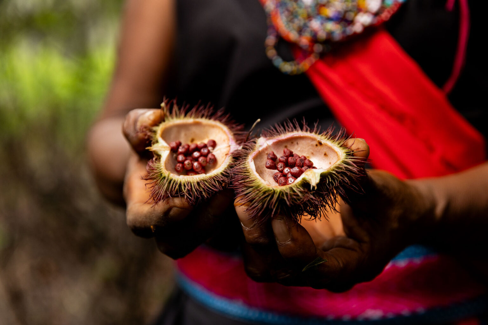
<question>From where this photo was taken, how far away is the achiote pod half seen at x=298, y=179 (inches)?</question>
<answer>9.9 in</answer>
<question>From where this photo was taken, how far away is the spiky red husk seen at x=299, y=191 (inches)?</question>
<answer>9.8 in</answer>
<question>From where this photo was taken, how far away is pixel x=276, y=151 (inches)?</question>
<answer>11.1 in</answer>
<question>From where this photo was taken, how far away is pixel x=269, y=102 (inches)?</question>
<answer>13.1 in</answer>
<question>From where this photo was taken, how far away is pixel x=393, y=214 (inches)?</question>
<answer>9.9 in</answer>
